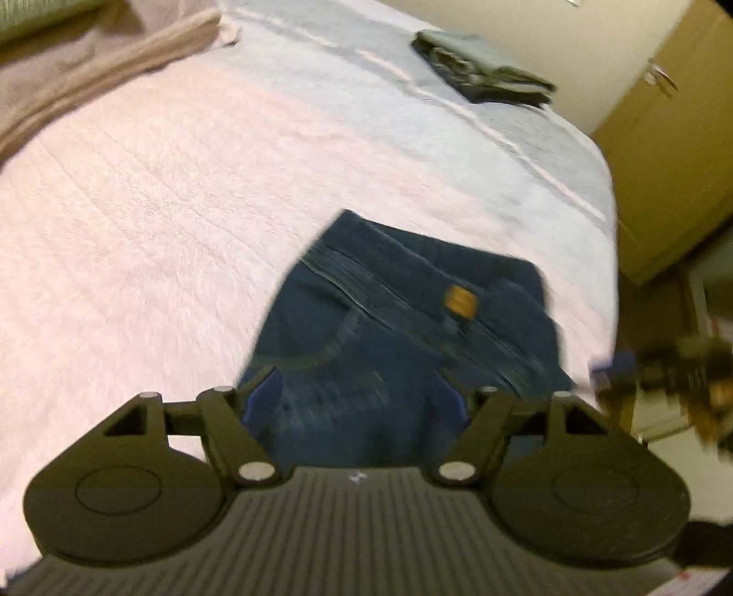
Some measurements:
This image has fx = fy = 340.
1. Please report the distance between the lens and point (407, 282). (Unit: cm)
30.2 centimetres.
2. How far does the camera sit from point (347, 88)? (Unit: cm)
46.3 centimetres.
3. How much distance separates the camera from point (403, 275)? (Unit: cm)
30.3 centimetres.
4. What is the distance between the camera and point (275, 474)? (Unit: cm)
6.4 centimetres.
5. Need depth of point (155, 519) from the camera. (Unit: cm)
4.5 centimetres.
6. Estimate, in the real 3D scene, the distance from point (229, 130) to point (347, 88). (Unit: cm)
22.6 centimetres.
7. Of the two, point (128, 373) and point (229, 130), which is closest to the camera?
Point (128, 373).
